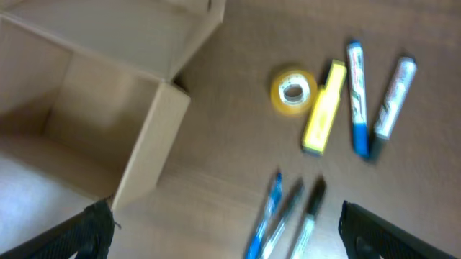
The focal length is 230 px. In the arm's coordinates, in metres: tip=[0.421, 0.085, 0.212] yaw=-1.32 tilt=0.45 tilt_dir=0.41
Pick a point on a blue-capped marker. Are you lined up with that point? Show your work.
Blue-capped marker: at (354, 47)
Where the gripper would land: (241, 157)
Offset right in the picture ≈ 0.139 m
Offset up in the picture ≈ 0.140 m
Picture right, in the arm's axes = (cos(yaw), sin(yaw)) = (cos(-1.32), sin(-1.32)) = (0.248, -0.969)
Picture up, in the arm's axes = (-sin(yaw), cos(yaw)) = (0.969, 0.248)
Move = offset right * picture right + offset up * picture up = 0.139 * (0.248, -0.969) + 0.140 * (0.969, 0.248) = (0.170, -0.100) m
New position = tip + move = (0.421, 0.085) + (0.170, -0.100) = (0.591, -0.015) m
Distance to move = sqrt(0.170^2 + (-0.100)^2) = 0.197 m
Lined up (within 0.02 m)? 0.197 >= 0.02, so no
